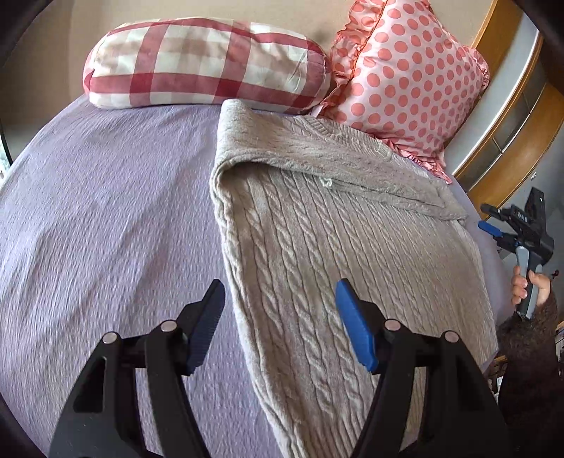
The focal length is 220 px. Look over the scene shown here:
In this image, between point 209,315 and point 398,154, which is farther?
point 398,154

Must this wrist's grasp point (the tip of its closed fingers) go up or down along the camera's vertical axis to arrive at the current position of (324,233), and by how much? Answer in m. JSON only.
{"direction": "up", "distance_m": 0.033}

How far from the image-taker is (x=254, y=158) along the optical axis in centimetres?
21.6

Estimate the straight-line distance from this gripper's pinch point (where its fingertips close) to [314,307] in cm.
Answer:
5.2

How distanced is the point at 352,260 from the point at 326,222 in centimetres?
4.9

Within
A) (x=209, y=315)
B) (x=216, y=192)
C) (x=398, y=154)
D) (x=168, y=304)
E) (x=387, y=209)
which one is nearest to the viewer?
(x=209, y=315)

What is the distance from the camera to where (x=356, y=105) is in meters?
0.368

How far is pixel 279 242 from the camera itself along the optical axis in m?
0.192

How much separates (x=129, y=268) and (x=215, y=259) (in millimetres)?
73

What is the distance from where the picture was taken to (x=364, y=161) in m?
0.313

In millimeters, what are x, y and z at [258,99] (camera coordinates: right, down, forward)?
(-38, -223, 317)

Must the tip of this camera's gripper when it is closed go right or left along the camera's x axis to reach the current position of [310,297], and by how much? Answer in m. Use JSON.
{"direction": "right", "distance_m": 0.024}

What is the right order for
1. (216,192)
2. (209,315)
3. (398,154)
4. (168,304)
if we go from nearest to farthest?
1. (209,315)
2. (168,304)
3. (216,192)
4. (398,154)

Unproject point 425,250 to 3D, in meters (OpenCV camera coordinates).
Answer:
(0.213, 0.028, 0.269)

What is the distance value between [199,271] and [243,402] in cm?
10.4

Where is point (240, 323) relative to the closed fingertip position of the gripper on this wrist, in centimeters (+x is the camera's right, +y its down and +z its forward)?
(-2.8, 2.8, 0.8)

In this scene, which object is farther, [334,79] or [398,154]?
[398,154]

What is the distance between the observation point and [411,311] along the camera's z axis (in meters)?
0.197

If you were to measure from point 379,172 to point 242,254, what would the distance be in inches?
10.28

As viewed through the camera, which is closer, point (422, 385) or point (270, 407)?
point (270, 407)

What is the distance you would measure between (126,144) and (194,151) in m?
0.096

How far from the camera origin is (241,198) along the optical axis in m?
0.208

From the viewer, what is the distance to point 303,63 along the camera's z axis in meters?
0.285

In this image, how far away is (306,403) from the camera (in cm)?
11.6

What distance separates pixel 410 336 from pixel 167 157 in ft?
0.867

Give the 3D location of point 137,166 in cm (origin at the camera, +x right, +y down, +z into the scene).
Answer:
(-15.8, -7.2, 19.4)

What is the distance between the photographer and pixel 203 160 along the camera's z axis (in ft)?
0.760
